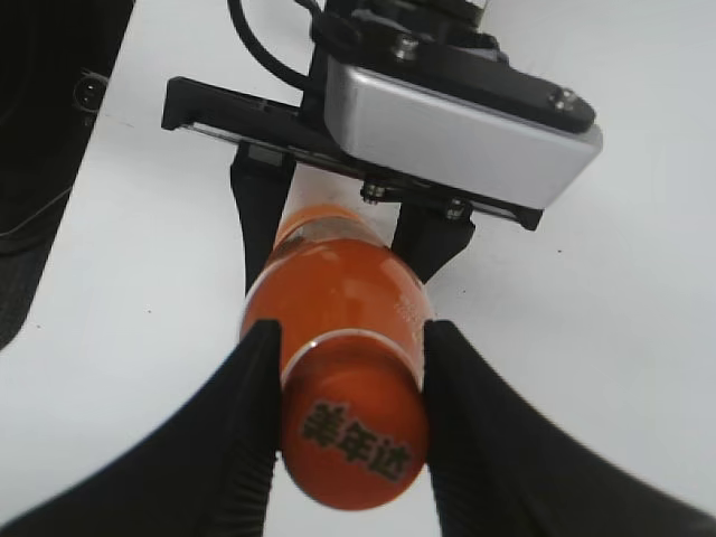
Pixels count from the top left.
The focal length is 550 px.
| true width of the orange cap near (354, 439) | 2.8 centimeters |
